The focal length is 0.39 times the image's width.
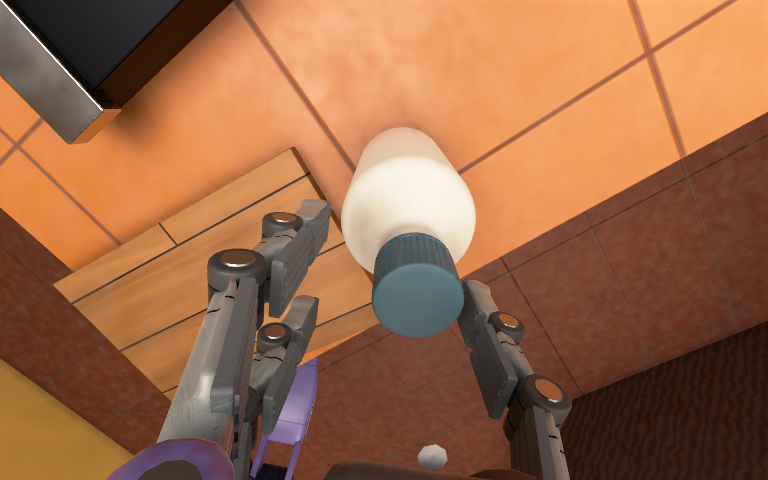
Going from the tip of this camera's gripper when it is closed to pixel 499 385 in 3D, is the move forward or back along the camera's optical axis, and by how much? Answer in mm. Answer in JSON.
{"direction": "back", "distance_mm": 41}

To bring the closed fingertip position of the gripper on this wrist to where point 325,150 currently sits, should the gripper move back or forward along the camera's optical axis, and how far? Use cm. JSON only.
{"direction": "forward", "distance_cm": 17.4}

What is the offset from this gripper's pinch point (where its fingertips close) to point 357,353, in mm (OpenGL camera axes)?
(-133, -526, -1412)

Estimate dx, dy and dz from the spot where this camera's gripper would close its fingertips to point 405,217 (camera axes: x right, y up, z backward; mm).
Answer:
(8, 41, -15)

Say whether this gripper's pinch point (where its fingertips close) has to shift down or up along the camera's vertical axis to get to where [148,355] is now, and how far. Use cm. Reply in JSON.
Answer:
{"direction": "down", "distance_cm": 12.0}

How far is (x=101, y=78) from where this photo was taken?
26.1 centimetres

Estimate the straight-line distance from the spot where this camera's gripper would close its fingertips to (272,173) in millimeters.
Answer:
223

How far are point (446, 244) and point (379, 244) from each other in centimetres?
3.7

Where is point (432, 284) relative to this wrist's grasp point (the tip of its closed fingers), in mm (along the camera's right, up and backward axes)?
(16, 12, 25)

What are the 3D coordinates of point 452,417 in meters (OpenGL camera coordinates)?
(0.366, -0.948, -1.705)

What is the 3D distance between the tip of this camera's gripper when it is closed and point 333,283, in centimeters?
22.1

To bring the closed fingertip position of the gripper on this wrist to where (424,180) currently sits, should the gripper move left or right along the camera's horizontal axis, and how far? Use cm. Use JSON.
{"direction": "right", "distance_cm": 1.9}

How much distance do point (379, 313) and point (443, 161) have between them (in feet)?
0.356

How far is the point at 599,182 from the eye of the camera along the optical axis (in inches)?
12.92

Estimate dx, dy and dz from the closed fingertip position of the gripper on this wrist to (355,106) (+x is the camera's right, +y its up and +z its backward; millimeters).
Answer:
(-31, 158, -157)

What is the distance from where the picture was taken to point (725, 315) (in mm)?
1413

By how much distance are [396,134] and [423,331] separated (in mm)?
179

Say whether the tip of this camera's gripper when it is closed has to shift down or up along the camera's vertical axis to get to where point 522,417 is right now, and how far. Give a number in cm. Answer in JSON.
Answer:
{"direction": "down", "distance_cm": 2.7}

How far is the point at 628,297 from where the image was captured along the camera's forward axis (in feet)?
4.580

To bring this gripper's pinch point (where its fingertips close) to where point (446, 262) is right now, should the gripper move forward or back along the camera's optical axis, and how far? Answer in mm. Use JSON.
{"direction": "back", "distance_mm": 21}
